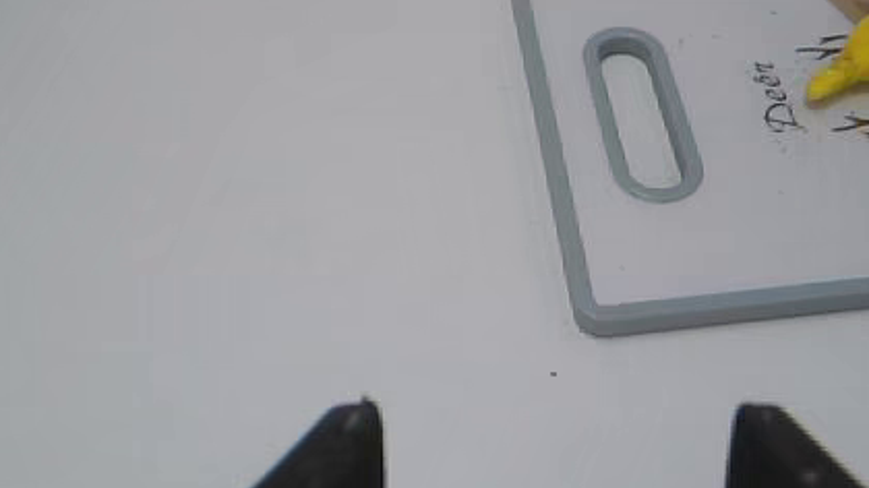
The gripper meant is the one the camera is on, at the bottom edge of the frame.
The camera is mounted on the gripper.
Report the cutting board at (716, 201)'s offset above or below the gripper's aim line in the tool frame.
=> The TCP, moving up or down in gripper coordinates to center on the cutting board at (716, 201), needs to go 7.6 cm down.
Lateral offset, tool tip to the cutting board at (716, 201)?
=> The arm's lateral step to align the jaws with the cutting board at (716, 201) is 7.4 cm to the right.
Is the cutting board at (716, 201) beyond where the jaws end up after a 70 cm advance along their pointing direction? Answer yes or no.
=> no
